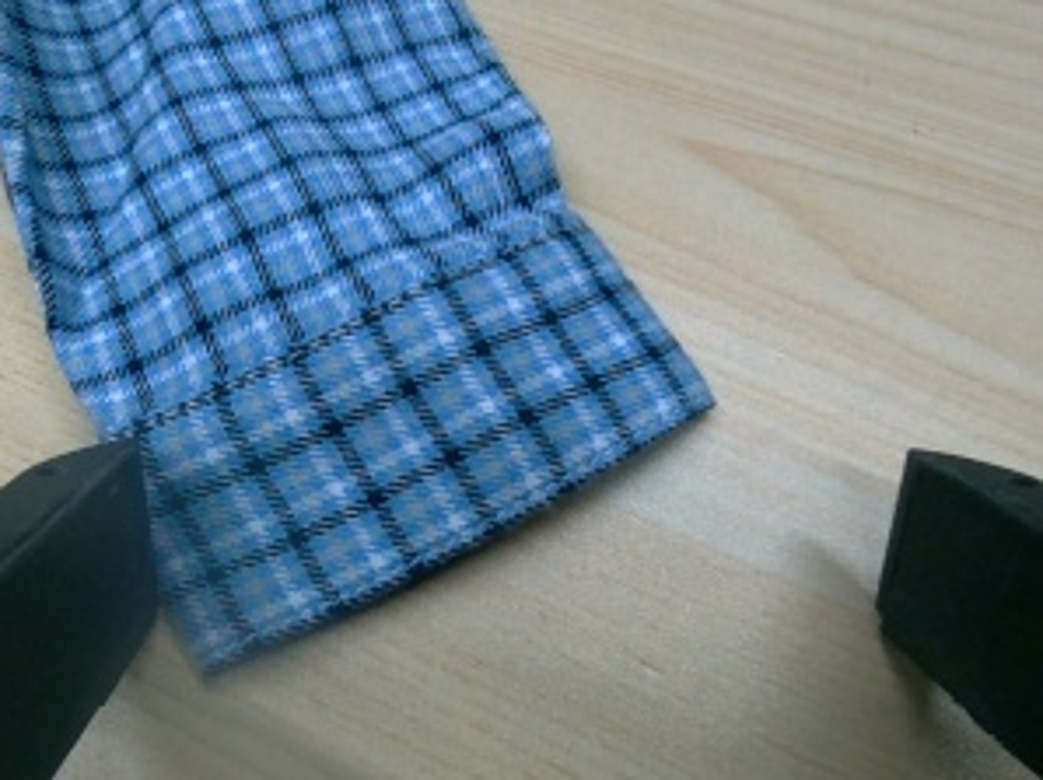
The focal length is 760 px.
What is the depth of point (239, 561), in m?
0.10
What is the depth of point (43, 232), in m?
0.11
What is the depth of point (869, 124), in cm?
14.0
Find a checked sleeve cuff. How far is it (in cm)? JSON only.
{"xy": [439, 456], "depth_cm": 10.1}
